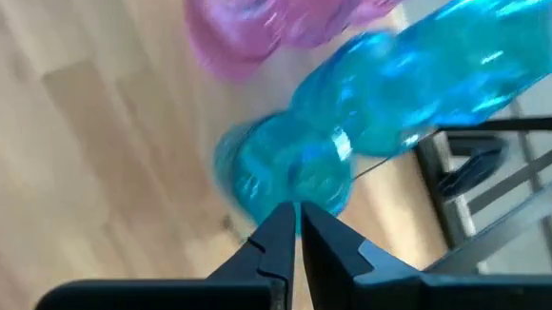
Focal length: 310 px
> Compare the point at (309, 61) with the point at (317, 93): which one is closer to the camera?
the point at (317, 93)
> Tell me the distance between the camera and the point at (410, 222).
32.9 cm
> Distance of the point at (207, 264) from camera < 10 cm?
no
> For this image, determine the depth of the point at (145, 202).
24.5 cm
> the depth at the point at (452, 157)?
31.9 cm
